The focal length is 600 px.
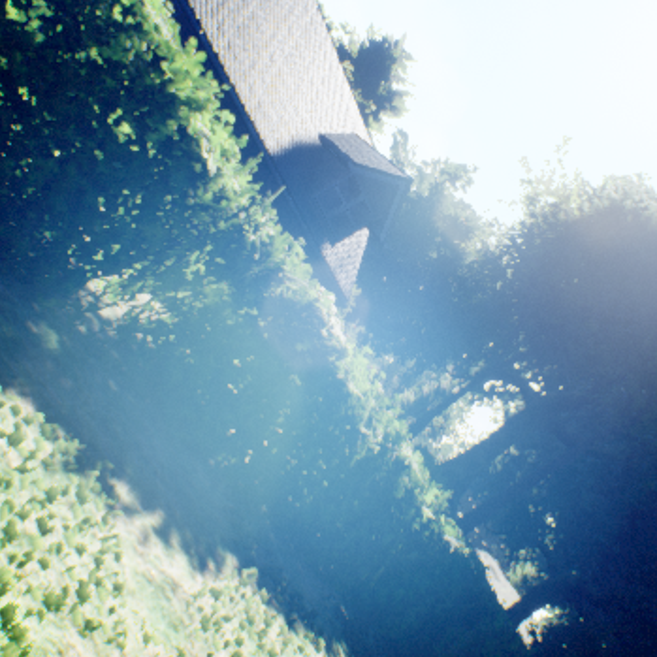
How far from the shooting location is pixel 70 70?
5031 mm

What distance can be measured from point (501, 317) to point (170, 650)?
43745 millimetres

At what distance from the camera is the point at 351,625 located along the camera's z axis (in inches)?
410

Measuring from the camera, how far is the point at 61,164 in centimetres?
536

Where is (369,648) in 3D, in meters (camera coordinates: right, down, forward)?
(0.79, 5.22, 10.72)

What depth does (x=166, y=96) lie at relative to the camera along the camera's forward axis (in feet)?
17.1

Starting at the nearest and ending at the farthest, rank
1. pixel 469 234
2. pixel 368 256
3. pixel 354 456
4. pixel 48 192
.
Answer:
pixel 48 192
pixel 354 456
pixel 469 234
pixel 368 256

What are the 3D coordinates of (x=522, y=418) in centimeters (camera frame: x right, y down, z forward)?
(1477, 660, 4484)

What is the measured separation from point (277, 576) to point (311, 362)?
2652 millimetres

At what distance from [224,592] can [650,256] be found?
36.0 metres

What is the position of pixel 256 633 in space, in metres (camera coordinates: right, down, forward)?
(-0.60, 2.79, 6.15)

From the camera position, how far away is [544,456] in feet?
163

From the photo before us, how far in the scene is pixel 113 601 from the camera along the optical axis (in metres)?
4.61

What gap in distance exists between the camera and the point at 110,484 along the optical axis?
5.13 metres

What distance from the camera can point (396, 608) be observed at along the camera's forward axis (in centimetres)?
1276

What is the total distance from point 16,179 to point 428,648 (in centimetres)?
1249

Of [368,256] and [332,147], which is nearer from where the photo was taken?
[332,147]

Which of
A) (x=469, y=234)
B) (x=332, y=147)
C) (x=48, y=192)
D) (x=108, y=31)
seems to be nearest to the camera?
(x=108, y=31)

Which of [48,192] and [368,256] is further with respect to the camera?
[368,256]

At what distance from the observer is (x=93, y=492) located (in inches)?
193

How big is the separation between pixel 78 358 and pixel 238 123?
36.6ft

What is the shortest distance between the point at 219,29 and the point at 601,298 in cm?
2811

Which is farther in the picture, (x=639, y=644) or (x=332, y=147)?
(x=639, y=644)
